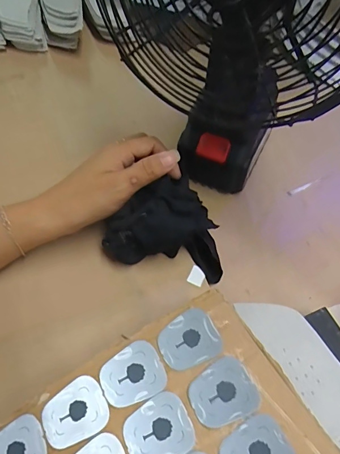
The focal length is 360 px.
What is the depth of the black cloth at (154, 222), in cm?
32.0
